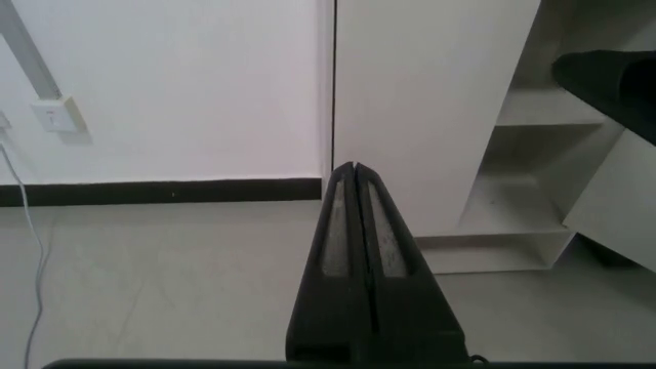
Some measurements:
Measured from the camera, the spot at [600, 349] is 70.8 centimeters away.
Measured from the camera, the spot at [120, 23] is 67.8 centimeters away.
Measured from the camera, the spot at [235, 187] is 91.8 centimeters away.
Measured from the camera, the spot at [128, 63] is 72.4 centimeters away.
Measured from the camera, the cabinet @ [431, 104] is 51.5 centimeters away.
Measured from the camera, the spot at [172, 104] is 78.1 centimeters away.
